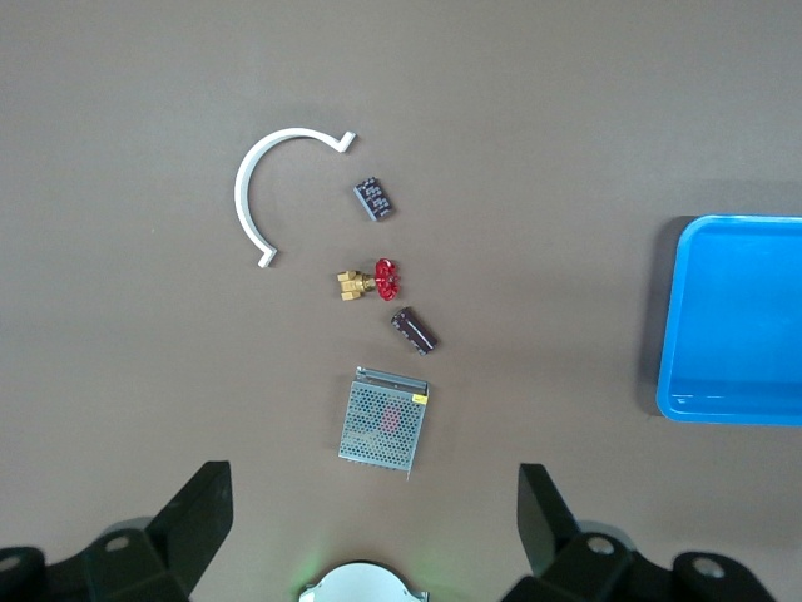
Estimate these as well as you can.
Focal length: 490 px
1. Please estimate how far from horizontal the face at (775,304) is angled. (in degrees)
1
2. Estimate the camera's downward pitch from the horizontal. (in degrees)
78
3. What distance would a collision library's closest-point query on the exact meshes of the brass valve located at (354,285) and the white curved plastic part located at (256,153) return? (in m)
0.079
